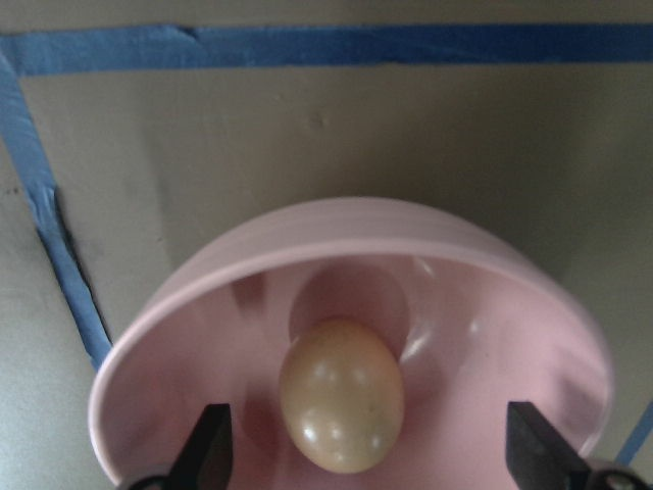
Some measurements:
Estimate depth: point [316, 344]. 0.152 metres
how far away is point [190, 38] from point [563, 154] 0.110 metres
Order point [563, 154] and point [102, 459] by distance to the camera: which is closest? point [102, 459]
